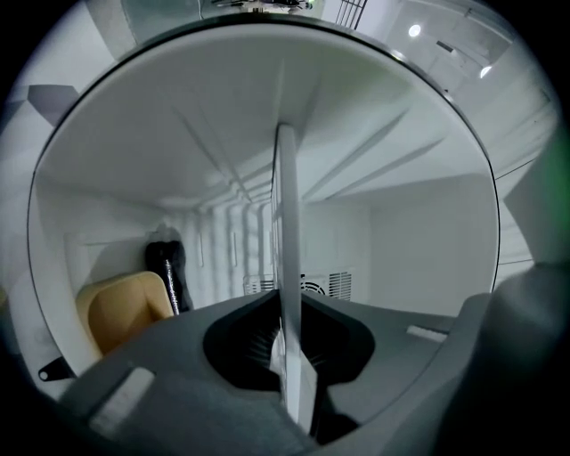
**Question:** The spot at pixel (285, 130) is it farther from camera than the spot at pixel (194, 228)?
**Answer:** no

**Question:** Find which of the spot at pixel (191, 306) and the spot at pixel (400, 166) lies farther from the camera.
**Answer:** the spot at pixel (191, 306)

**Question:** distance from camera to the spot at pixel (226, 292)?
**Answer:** 8.1 in

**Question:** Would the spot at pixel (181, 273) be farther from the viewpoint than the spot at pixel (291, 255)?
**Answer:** yes

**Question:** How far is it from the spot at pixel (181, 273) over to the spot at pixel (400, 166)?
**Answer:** 11.6 in

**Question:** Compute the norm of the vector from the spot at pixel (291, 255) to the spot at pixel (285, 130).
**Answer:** 2.8 in

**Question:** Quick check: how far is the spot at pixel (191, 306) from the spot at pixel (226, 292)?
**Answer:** 2.6 in

